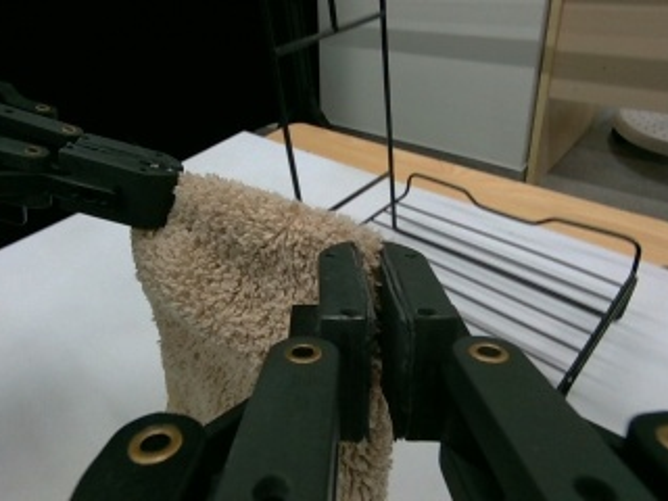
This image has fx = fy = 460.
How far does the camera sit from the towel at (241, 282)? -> 140 mm.
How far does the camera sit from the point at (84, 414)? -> 309 mm.
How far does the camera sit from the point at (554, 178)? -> 1597 mm.
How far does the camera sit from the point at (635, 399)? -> 273 mm.
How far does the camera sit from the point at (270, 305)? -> 130 mm.
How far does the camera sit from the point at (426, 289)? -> 86 mm.
